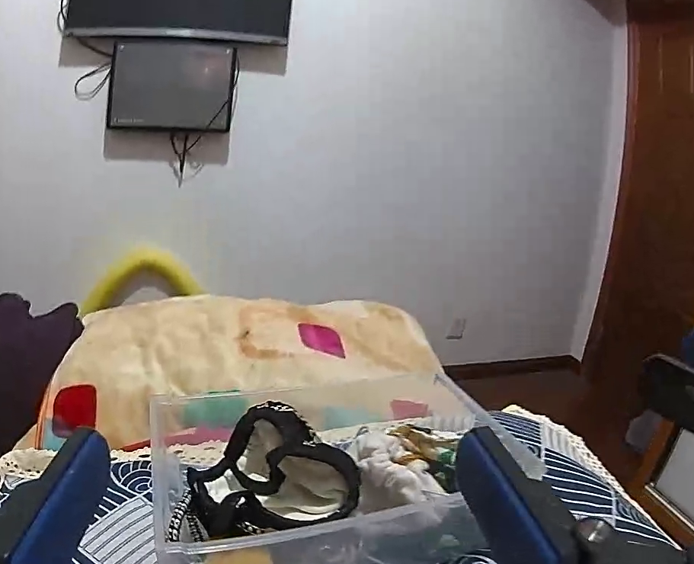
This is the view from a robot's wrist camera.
depth reading for point x=627, y=437 (metres): 1.66
which nearer point x=583, y=27 vs point x=46, y=239: point x=46, y=239
distance from camera to point x=477, y=128 (metres): 1.78
farther from camera (point x=541, y=342 vs point x=319, y=273): point x=541, y=342
